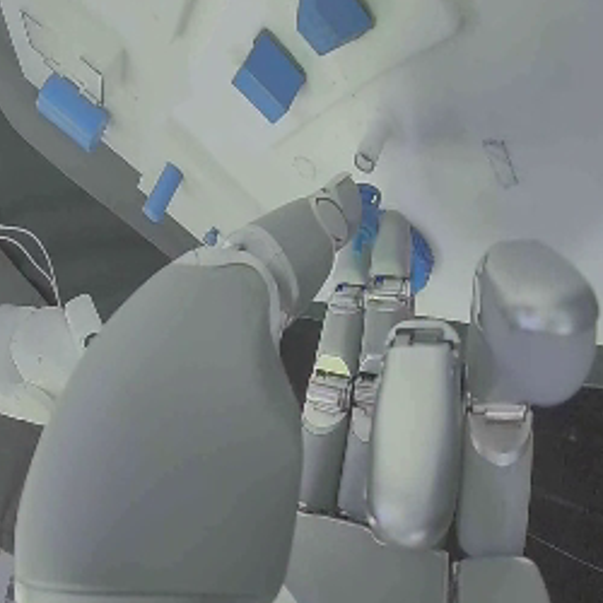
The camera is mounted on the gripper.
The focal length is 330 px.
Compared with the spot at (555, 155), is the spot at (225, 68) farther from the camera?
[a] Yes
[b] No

a

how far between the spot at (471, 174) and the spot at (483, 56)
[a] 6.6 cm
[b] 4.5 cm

b

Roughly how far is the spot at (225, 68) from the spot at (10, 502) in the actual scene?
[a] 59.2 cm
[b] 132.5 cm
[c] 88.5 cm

b

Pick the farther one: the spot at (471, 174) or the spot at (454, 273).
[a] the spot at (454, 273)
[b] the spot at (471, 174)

a

